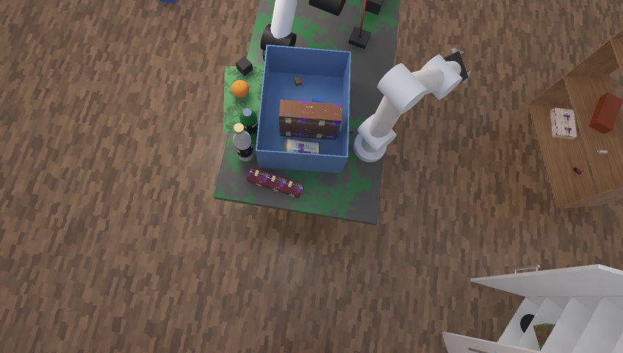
distance from camera to the spot at (526, 168) ... 2.21 m
the bottle @ (249, 120) camera depth ... 1.38 m
the cube @ (244, 66) distance from viewpoint ... 1.50 m
